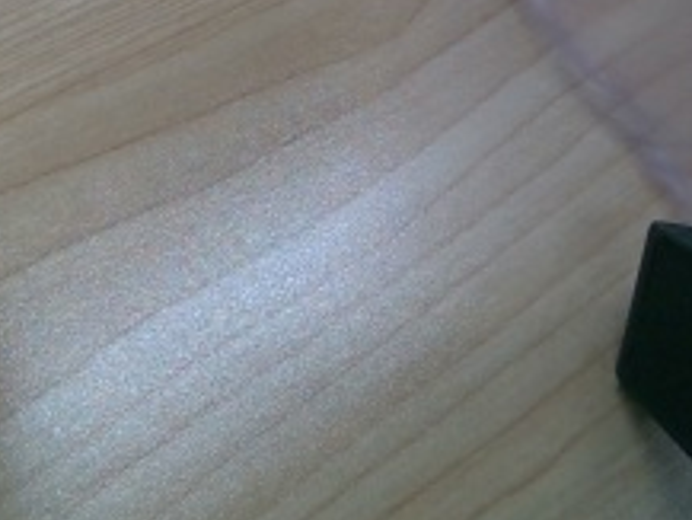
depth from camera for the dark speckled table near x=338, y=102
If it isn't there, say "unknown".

unknown

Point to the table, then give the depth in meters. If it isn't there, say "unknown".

x=183, y=157, 0.109 m

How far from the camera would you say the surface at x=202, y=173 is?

Somewhere near 0.109 m.

